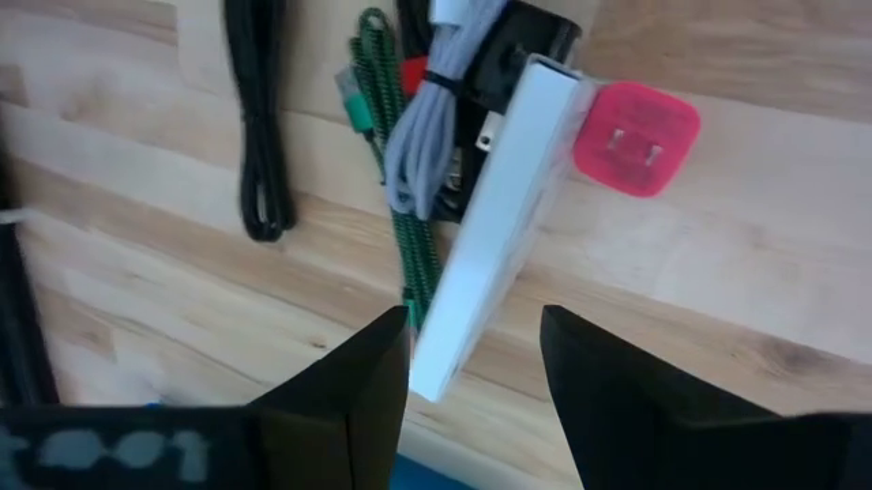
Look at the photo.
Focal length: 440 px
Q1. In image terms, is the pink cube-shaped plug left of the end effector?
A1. no

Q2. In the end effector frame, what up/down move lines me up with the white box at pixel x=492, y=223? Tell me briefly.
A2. Offset is 1.8 centimetres up.

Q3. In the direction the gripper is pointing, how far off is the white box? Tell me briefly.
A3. Roughly 2.7 centimetres.

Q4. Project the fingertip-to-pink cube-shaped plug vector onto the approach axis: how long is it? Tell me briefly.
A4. It's 5.4 centimetres.

